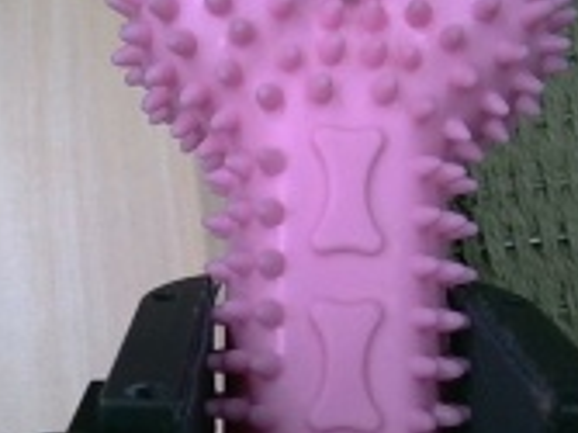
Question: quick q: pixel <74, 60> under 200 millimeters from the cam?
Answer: no

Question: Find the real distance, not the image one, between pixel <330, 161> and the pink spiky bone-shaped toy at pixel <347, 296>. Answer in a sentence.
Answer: The direct distance between pixel <330, 161> and the pink spiky bone-shaped toy at pixel <347, 296> works out to 14 millimeters.

